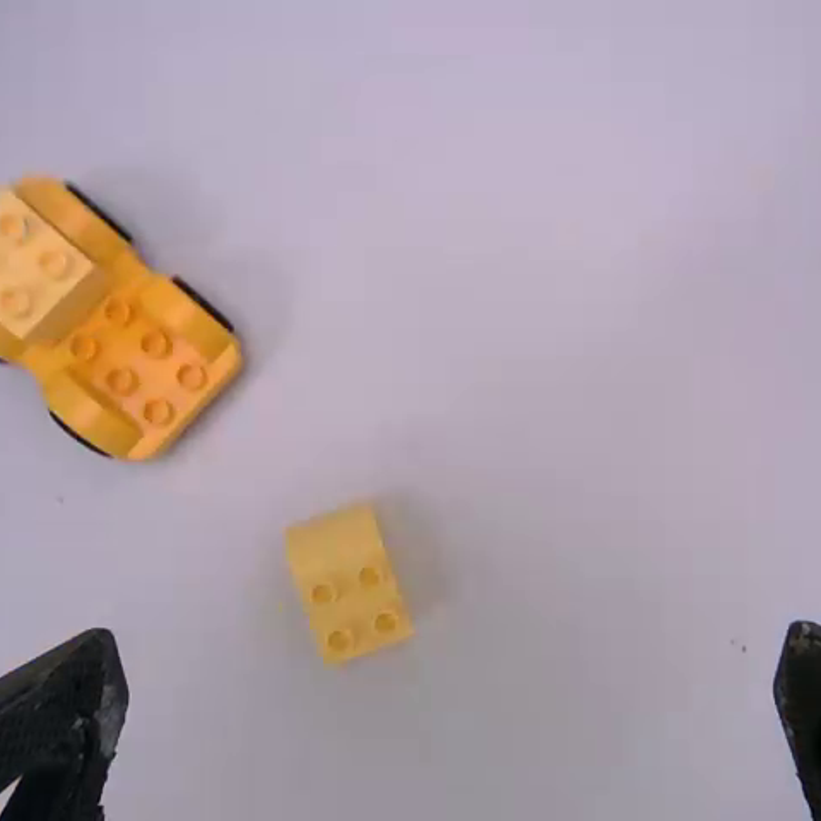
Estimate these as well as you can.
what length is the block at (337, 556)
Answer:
4.9 cm
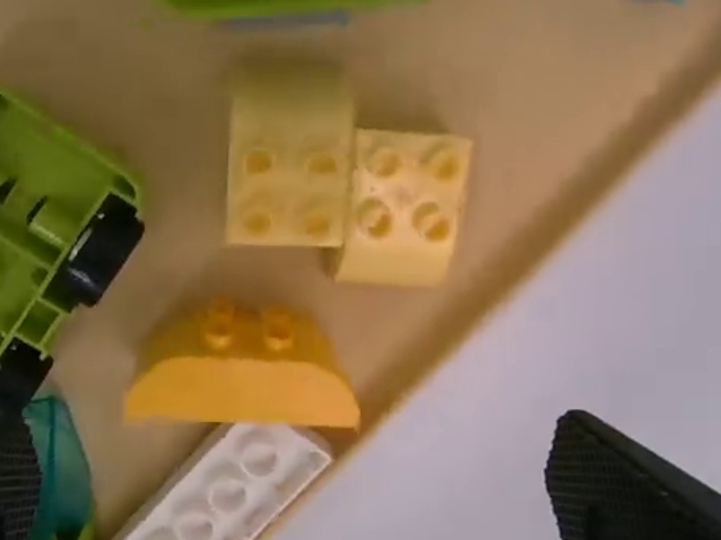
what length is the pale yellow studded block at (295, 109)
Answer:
5.4 cm
